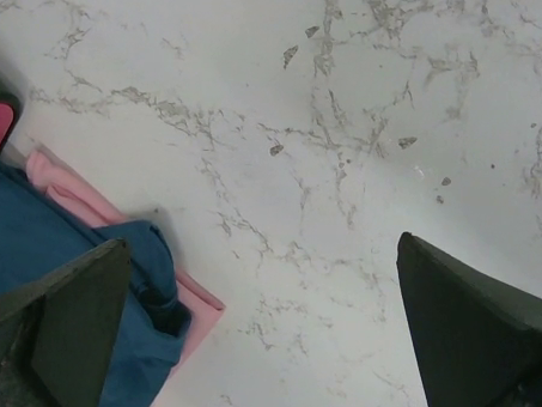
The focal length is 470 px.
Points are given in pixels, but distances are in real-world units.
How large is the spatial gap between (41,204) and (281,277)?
0.651 ft

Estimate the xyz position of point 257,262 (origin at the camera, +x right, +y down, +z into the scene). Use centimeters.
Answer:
(-1.0, 4.3, 34.7)

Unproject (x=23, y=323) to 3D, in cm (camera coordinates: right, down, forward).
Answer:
(-4.5, 2.2, 8.6)

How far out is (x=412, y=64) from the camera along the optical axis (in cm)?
27.3

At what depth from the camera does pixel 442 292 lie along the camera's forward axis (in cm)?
11.2

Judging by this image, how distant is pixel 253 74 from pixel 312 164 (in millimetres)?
72

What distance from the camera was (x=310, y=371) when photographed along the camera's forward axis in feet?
1.177

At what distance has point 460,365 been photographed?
0.103 meters

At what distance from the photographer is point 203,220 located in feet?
1.160

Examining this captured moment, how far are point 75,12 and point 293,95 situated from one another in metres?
0.180

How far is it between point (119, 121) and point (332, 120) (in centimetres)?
16.5

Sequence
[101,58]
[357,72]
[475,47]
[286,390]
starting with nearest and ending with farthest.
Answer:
[475,47]
[357,72]
[101,58]
[286,390]

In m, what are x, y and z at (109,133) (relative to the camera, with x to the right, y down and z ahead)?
(-0.126, -0.055, 0.361)

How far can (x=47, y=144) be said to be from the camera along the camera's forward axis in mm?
386

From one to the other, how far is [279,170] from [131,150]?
0.121 meters

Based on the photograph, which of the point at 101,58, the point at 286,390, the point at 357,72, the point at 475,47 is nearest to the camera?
the point at 475,47

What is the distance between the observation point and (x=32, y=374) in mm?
89

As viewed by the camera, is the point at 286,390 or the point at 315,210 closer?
the point at 315,210

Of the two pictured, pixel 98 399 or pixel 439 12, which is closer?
pixel 98 399

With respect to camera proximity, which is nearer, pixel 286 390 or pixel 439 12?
pixel 439 12

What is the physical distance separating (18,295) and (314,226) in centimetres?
24.1

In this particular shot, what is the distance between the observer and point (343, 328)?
338mm

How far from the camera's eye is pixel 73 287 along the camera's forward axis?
10.7 cm
